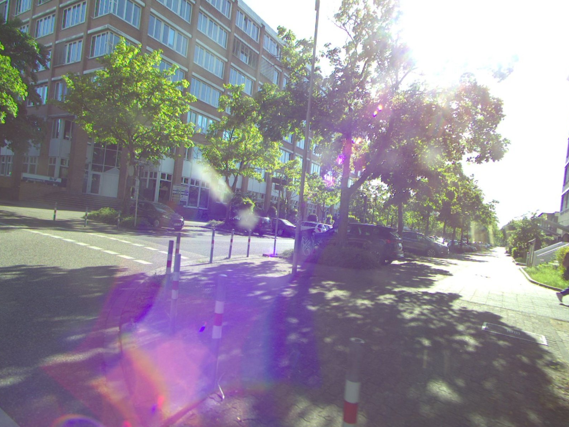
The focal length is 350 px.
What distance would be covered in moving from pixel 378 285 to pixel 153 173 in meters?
31.5

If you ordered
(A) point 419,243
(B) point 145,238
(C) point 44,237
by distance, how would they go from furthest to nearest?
(A) point 419,243, (B) point 145,238, (C) point 44,237

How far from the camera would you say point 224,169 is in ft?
92.8

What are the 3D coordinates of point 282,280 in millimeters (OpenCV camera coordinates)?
(-43, 1477, 7957)

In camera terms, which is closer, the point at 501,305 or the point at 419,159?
the point at 501,305

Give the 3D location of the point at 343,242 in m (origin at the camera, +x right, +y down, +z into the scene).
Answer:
(2.09, 0.98, 12.31)

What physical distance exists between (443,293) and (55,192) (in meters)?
31.4

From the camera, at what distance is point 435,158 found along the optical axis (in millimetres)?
10725

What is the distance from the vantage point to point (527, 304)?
7691 millimetres

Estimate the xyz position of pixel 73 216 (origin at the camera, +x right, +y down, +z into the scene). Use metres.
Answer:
(-11.82, 0.18, 19.84)

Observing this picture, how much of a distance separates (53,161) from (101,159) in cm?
528

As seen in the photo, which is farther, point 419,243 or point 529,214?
point 529,214

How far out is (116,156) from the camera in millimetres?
35838

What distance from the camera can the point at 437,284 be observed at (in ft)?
31.0

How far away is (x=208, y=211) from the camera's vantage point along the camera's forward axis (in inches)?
1607

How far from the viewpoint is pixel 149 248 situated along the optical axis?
11.2m

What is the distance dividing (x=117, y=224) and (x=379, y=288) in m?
15.2

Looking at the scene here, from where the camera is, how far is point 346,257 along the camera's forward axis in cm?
1146

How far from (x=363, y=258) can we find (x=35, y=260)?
871 centimetres

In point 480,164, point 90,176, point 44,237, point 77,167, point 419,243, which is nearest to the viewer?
point 44,237

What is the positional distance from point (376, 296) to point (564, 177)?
52206 mm

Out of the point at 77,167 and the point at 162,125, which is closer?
the point at 162,125

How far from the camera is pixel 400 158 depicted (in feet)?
50.9
